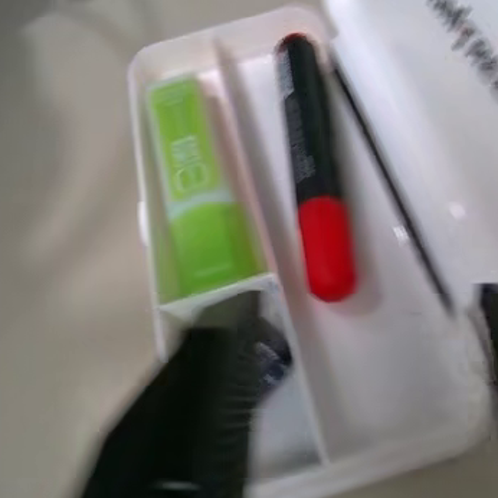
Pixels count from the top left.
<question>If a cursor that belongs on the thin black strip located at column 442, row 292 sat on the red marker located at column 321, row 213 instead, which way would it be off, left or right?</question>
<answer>Left</answer>
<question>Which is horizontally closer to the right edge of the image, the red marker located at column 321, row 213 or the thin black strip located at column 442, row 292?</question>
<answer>The thin black strip</answer>
